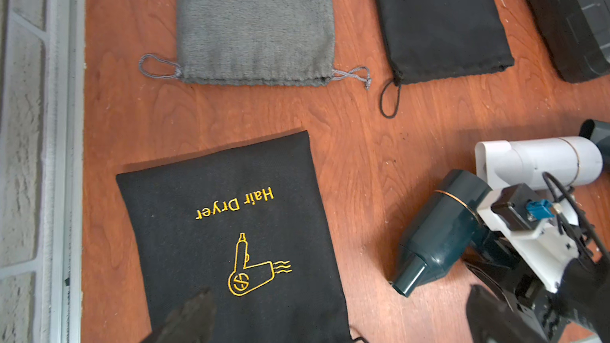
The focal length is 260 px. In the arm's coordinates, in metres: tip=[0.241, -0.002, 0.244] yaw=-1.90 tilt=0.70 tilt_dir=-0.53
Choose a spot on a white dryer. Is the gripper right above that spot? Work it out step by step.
White dryer: at (545, 163)
Spot straight below the gripper: (311, 234)
Offset right in the picture ≈ 0.292 m
Offset up in the picture ≈ 0.081 m
Picture right, in the arm's axes = (cos(yaw), sin(yaw)) = (cos(-1.90), sin(-1.90)) = (-0.323, -0.946)
Picture up, in the arm's axes = (-sin(yaw), cos(yaw)) = (0.946, -0.323)
Move = offset right · picture right + offset up · picture up = 0.292 · (-0.323, -0.946) + 0.081 · (0.946, -0.323) = (-0.018, -0.302) m
New position = tip + move = (0.241, -0.002) + (-0.018, -0.302) = (0.223, -0.304) m
Distance to move = √((-0.018)² + (-0.302)²) = 0.303 m
Lined up (within 0.02 m)? 0.303 ≥ 0.02, so no
